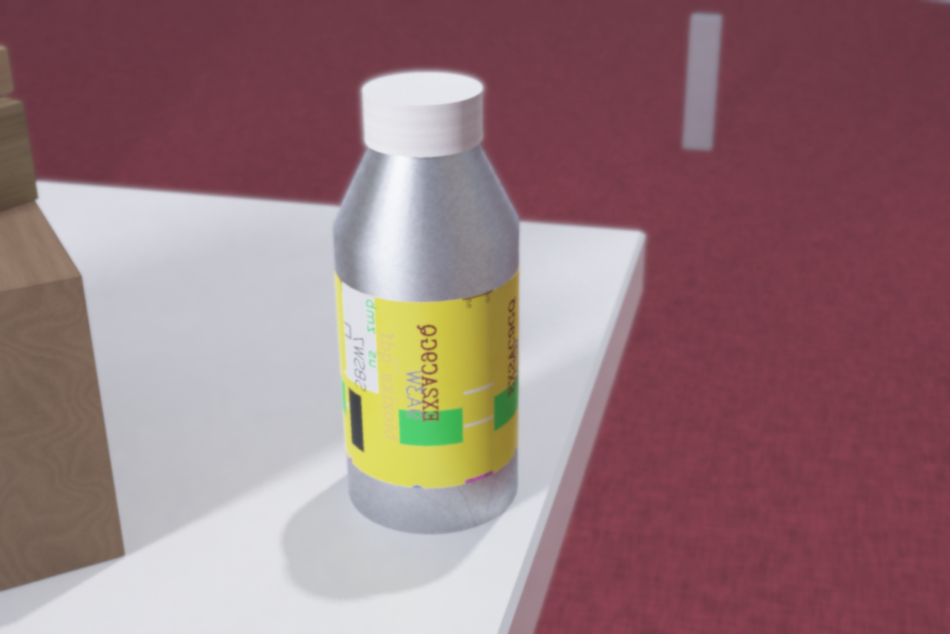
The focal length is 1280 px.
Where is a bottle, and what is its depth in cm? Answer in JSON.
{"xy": [428, 312], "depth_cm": 32.0}
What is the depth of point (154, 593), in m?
0.33
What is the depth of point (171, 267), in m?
0.52
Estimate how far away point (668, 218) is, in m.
2.65
